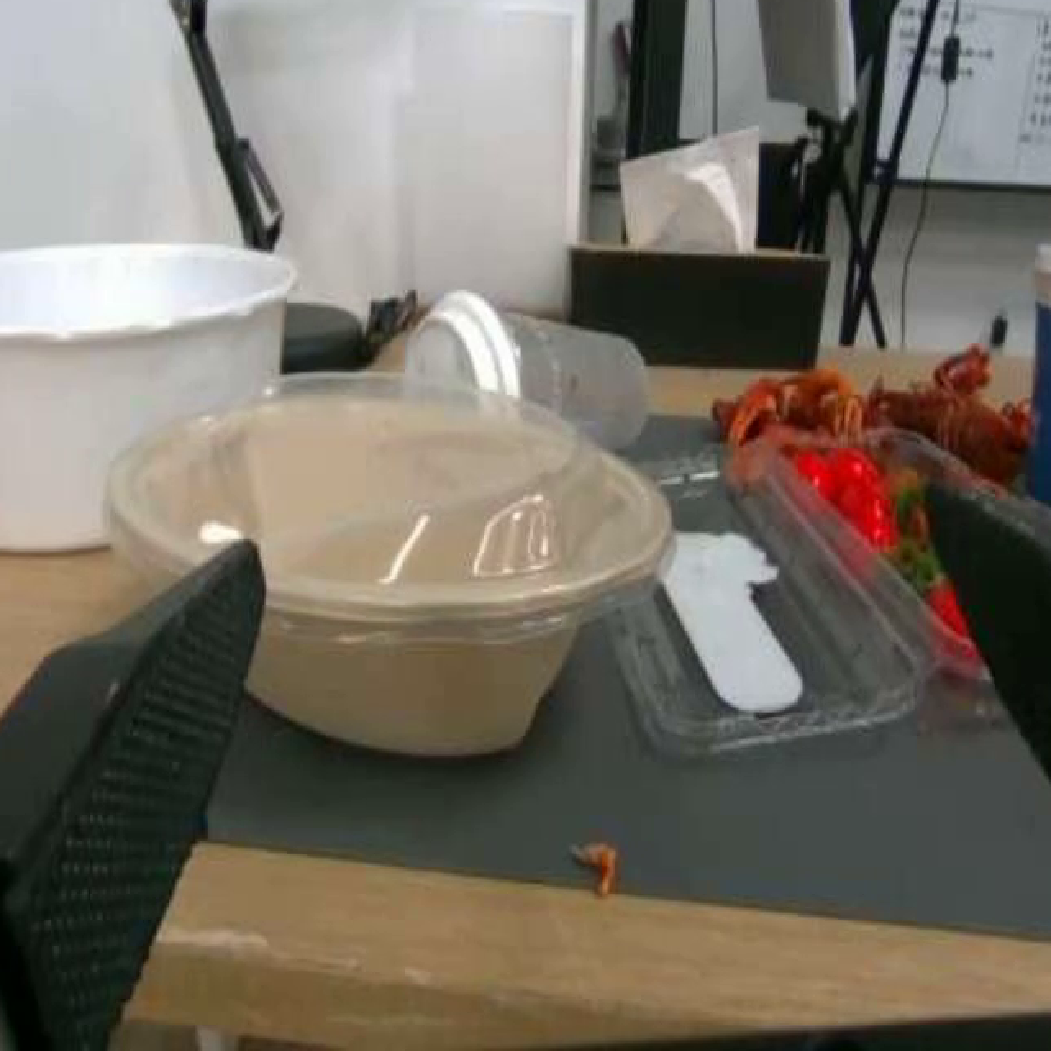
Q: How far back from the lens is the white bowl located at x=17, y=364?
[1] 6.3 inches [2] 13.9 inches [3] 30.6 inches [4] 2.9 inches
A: [2]
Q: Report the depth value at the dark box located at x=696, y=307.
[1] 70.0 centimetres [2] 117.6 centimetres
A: [1]
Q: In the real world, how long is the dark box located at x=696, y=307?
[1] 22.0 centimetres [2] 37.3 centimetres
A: [1]
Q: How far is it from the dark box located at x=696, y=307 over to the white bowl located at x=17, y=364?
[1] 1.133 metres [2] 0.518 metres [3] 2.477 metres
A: [2]
